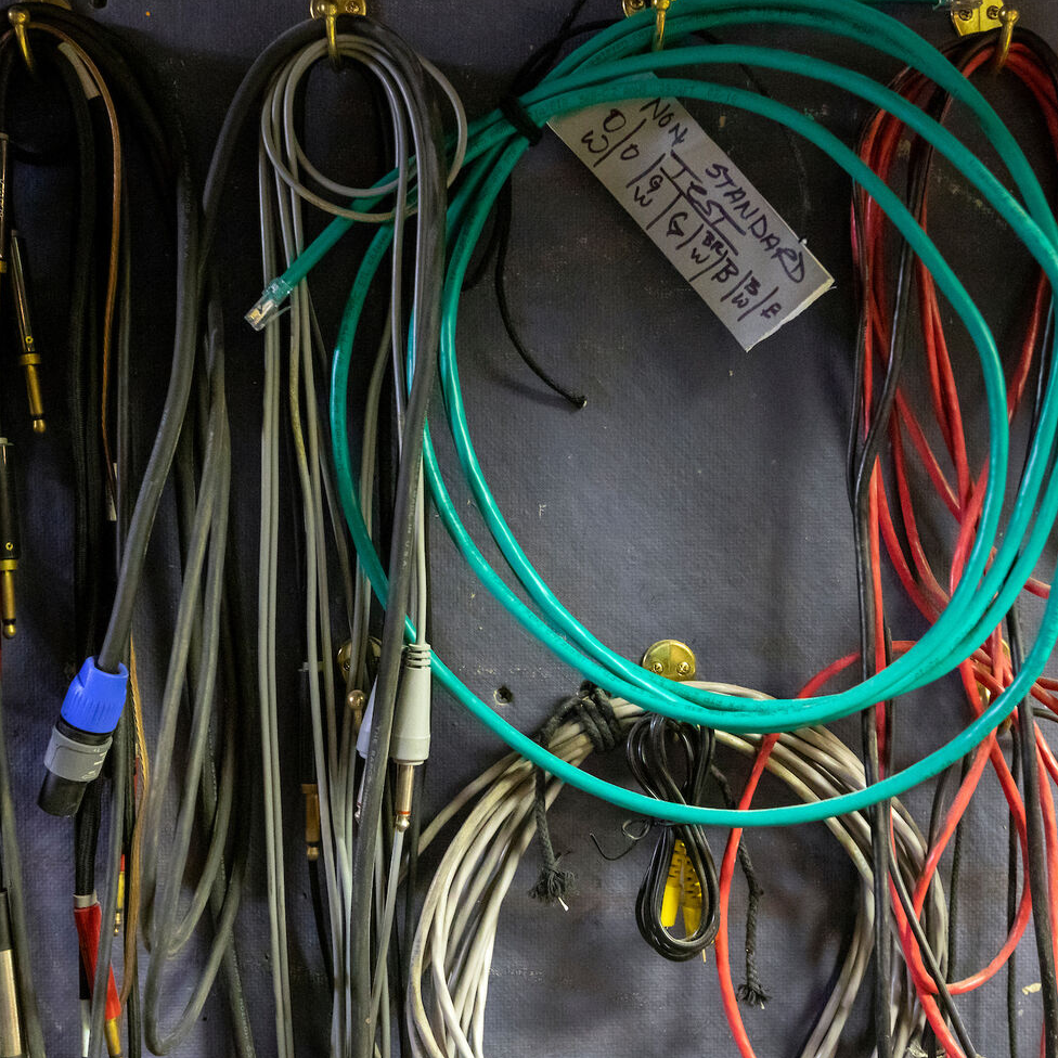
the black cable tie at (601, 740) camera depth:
475 millimeters.
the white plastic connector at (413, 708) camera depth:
428 millimeters.
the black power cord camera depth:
462 millimeters.
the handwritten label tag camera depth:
484 millimeters.
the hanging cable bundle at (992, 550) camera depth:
462 millimeters.
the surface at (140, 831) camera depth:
459 millimeters.
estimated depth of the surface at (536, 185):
489 millimeters.
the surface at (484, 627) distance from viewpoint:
495 millimeters.
